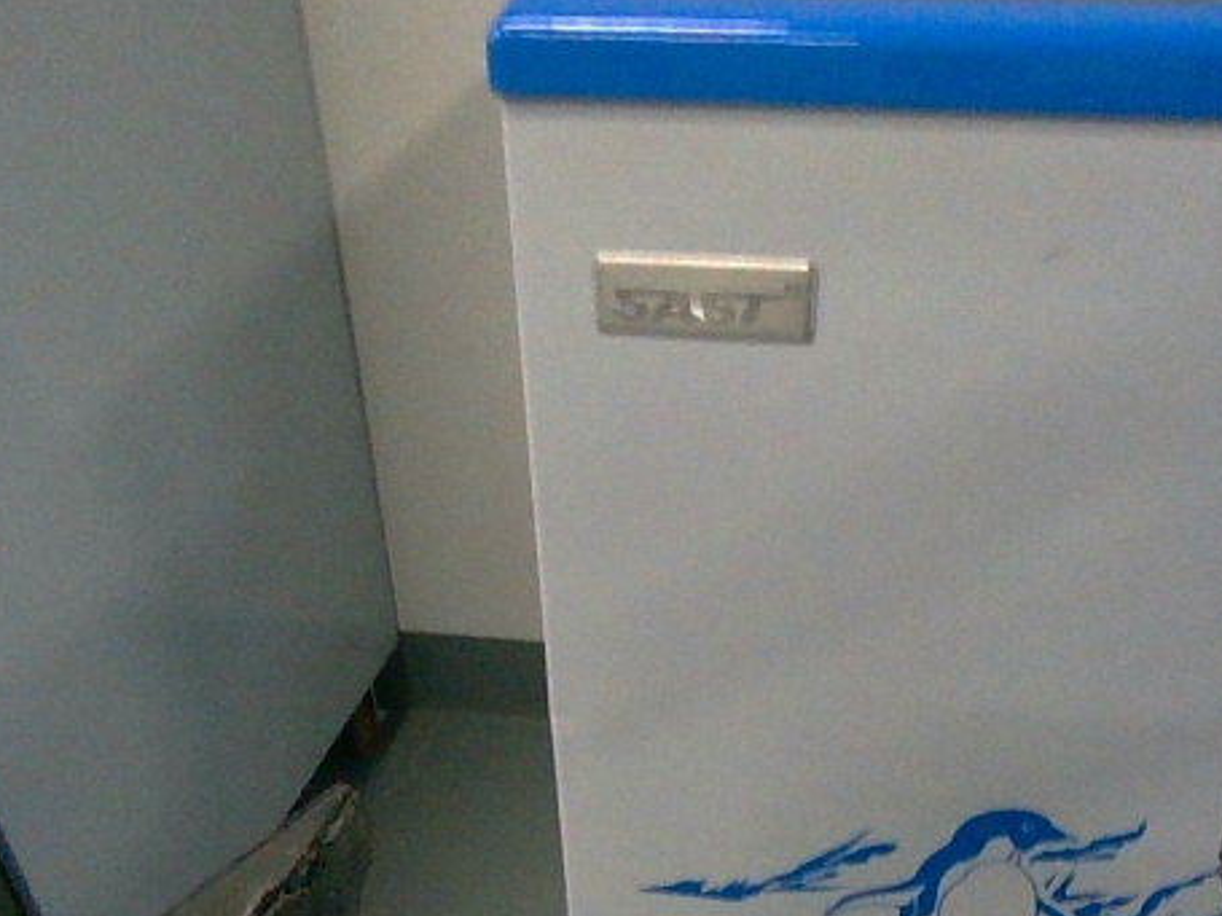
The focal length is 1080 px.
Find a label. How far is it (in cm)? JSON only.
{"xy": [653, 296], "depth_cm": 34.5}
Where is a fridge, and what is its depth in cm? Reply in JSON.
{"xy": [1040, 339], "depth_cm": 33.0}
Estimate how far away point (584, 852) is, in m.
0.49
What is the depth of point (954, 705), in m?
0.41
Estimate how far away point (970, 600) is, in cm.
38.4
